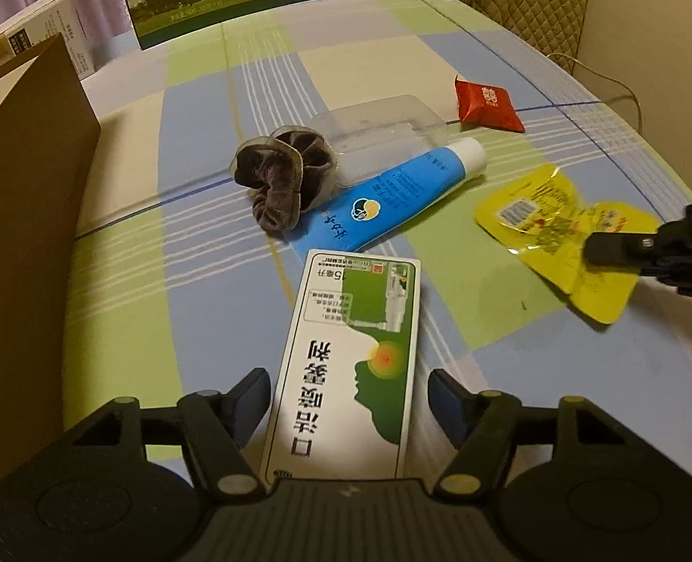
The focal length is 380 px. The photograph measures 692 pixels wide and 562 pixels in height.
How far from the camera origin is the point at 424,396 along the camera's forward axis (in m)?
0.17

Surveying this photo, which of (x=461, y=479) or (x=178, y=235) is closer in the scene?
(x=461, y=479)

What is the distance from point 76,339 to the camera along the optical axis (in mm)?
191

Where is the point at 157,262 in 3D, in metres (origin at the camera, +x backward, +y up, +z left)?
(-0.219, 0.012, 0.118)

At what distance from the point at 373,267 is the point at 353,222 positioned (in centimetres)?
5.5

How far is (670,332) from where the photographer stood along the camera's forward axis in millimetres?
182

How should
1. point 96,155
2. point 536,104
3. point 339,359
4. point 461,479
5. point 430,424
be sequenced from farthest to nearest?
point 536,104 > point 96,155 > point 430,424 > point 339,359 > point 461,479

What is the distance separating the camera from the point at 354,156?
0.26 m

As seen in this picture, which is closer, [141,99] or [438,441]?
[438,441]

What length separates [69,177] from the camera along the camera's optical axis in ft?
0.75

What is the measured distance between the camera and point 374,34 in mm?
374

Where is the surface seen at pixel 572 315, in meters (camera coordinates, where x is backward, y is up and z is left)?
(-0.194, -0.020, -0.132)

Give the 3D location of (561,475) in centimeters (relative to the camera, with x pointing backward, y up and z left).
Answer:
(-5.4, -3.5, -3.9)

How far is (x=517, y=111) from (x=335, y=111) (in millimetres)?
166

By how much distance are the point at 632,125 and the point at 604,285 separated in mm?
814

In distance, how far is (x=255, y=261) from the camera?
0.22m

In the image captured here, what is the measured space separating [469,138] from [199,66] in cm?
30.4

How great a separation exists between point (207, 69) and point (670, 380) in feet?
1.59

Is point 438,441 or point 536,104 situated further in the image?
point 536,104

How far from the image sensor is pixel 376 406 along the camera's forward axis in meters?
0.13

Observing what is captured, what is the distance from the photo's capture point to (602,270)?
0.18 m

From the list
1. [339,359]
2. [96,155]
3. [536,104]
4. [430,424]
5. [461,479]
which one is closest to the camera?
[461,479]

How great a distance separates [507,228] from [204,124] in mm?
251
